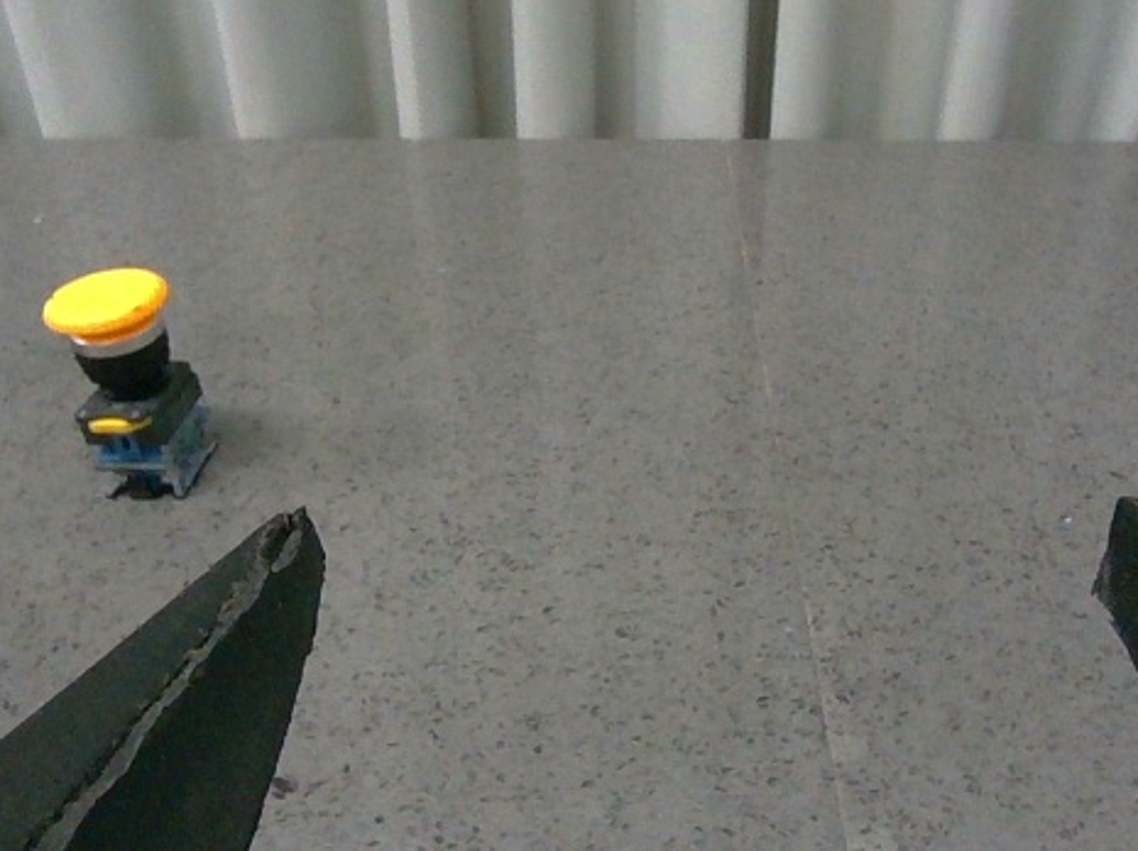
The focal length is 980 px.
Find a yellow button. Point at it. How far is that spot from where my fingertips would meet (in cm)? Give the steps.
Where the fingertips would meet: pixel (681, 535), depth ≈ 10.0 cm
Yellow button: pixel (111, 304), depth ≈ 31.7 cm
Forward = object depth - fingertip depth = 31.7 - 10.0 = 21.7 cm
Right of the fingertips ≈ -16.9 cm
Down from the fingertips ≈ -2.7 cm
Total distance = √(forward² + right² + down²) = √(21.7² + (-16.9)² + (-2.7)²) = 27.6 cm
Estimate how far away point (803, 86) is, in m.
0.68
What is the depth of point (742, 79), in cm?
68.1
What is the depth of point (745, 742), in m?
0.26
